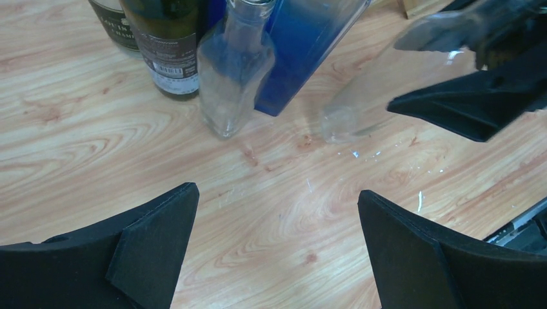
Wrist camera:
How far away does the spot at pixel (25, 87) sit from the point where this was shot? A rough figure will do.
From where the picture was taken, the spot at pixel (25, 87) is about 13 inches away.
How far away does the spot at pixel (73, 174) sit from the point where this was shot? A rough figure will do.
From where the picture was taken, the spot at pixel (73, 174) is about 13 inches away.
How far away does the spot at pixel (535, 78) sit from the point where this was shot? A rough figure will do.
From where the picture was taken, the spot at pixel (535, 78) is about 6 inches away.
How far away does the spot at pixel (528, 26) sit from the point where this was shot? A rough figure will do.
From where the picture was taken, the spot at pixel (528, 26) is about 7 inches away.
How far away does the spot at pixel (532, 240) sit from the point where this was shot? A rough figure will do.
From where the picture was taken, the spot at pixel (532, 240) is about 20 inches away.
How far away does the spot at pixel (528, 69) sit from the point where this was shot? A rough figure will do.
From where the picture was taken, the spot at pixel (528, 69) is about 6 inches away.
